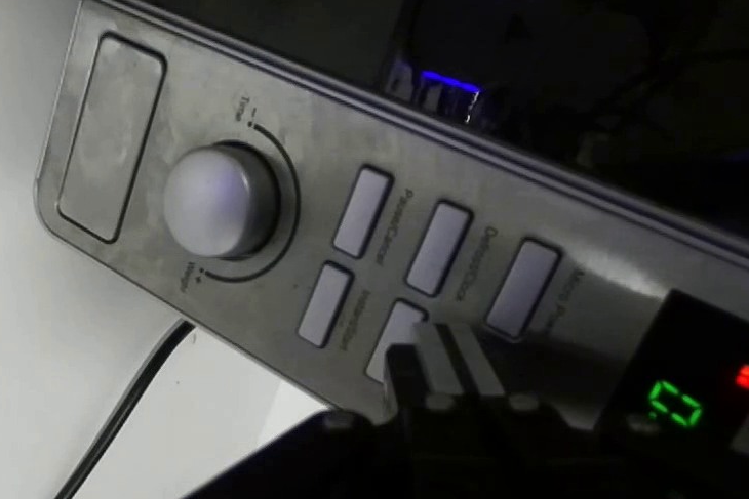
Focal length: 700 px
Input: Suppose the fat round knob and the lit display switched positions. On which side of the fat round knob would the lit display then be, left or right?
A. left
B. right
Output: A
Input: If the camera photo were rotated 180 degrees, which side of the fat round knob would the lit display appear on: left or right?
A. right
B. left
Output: B
